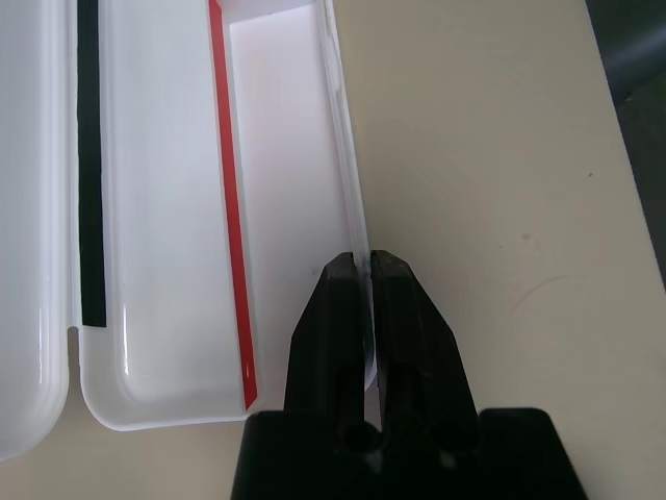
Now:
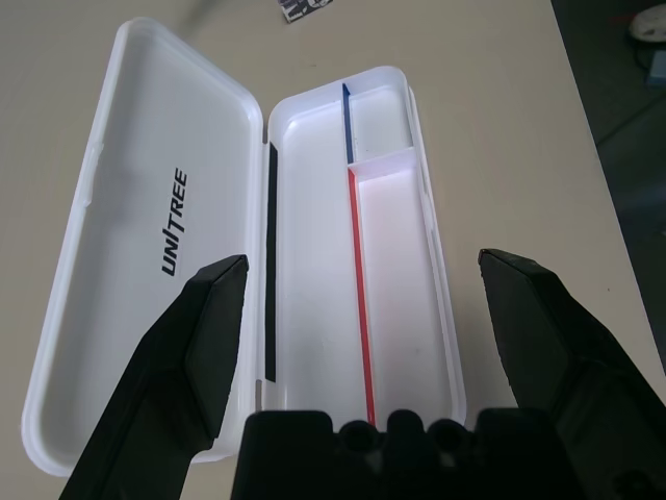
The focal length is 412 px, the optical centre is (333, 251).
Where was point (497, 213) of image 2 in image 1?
[430, 62]
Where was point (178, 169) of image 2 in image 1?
out of view
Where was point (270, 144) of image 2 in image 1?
out of view
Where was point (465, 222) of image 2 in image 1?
[385, 78]
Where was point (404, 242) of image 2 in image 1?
[298, 111]
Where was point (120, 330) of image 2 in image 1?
out of view
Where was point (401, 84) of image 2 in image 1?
out of view
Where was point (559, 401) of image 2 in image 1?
on the gripper
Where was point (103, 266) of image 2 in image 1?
out of view
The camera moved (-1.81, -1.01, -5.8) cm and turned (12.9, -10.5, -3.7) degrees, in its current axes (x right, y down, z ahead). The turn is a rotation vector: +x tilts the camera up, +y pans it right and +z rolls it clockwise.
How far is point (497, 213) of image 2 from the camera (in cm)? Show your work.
In image 1: (430, 62)
Lens distortion: small
Without the rotation = (430, 62) rotated by (-12.9, 10.5, 3.7) degrees = (513, 166)
Shift in y = 166 - 213 = -47 px
Pixels from centre = 166 - 251 = -85 px
Depth = (focal length * move down - pixels from centre * move ahead) / shift = (412 * (-1.01) - (-85) * (-5.8)) / (-47) = (-416.12 - 493) / (-47) = -909.12 / (-47) = 19.3 cm
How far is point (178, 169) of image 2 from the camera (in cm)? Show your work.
In image 1: out of view, so can't triangulate
Depth: about 19.6 cm
